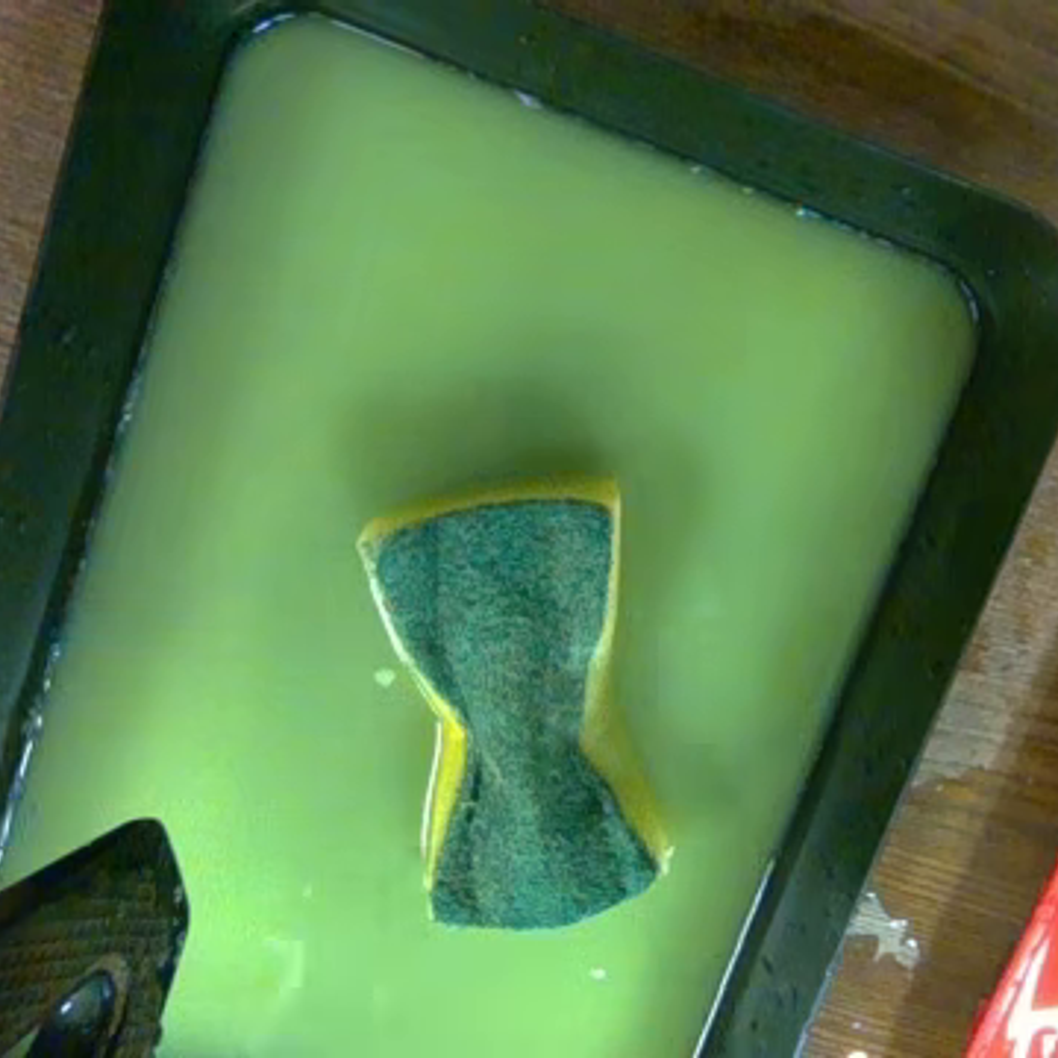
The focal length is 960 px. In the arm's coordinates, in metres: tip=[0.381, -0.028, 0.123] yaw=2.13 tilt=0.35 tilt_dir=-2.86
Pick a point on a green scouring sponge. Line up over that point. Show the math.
Green scouring sponge: pixel (489, 562)
Going straight down, the gripper lands at: (604, 631)
Error right in the image ≈ -0.023 m
Error up in the image ≈ 0.016 m
Image right, in the arm's axes = (cos(yaw), sin(yaw)) = (cos(2.13), sin(2.13)) = (-0.531, 0.848)
Image up, in the arm's axes = (-sin(yaw), cos(yaw)) = (-0.848, -0.531)
Move = error right × image right + error up × image up = -0.023 × (-0.531, 0.848) + 0.016 × (-0.848, -0.531) = (-0.001, -0.028) m
Target = tip + move = (0.381, -0.028) + (-0.001, -0.028) = (0.380, -0.056) m
Length of the move = √((-0.001)² + (-0.028)²) = 0.028 m
Lined up to begin with (within 0.02 m)? 0.028 ≥ 0.02, so no
